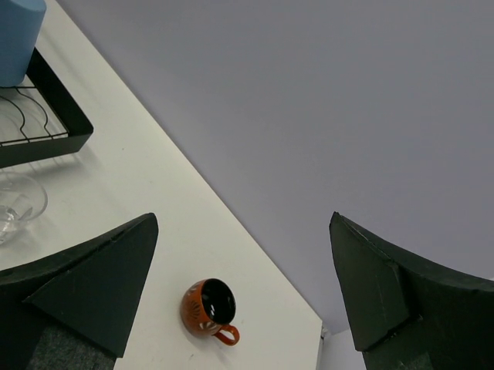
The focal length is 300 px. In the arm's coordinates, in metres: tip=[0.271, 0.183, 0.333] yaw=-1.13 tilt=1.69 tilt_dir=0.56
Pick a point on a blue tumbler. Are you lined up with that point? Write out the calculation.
Blue tumbler: pixel (21, 15)
Spot straight below the gripper: below the picture
Gap right in the picture ≈ -0.228 m
Gap up in the picture ≈ 0.319 m
Picture right, in the arm's axes = (cos(yaw), sin(yaw)) = (cos(-1.13), sin(-1.13)) = (0.427, -0.904)
Picture up, in the arm's axes = (-sin(yaw), cos(yaw)) = (0.904, 0.427)
Move = gap right × picture right + gap up × picture up = -0.228 × (0.427, -0.904) + 0.319 × (0.904, 0.427) = (0.191, 0.342) m
New position = tip + move = (0.271, 0.183) + (0.191, 0.342) = (0.462, 0.525) m
Distance to move = √(0.191² + 0.342²) = 0.392 m
Lined up (within 0.02 m)? 0.392 ≥ 0.02, so no
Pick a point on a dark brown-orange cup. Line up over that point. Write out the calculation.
Dark brown-orange cup: pixel (203, 315)
Spot straight below the gripper: below the picture
Gap right in the picture ≈ 0.174 m
Gap up in the picture ≈ 0.108 m
Picture right, in the arm's axes = (cos(yaw), sin(yaw)) = (cos(-1.13), sin(-1.13)) = (0.427, -0.904)
Picture up, in the arm's axes = (-sin(yaw), cos(yaw)) = (0.904, 0.427)
Move = gap right × picture right + gap up × picture up = 0.174 × (0.427, -0.904) + 0.108 × (0.904, 0.427) = (0.172, -0.111) m
New position = tip + move = (0.271, 0.183) + (0.172, -0.111) = (0.443, 0.072) m
Distance to move = √(0.172² + (-0.111)²) = 0.205 m
Lined up to begin with (within 0.02 m)? 0.205 ≥ 0.02, so no
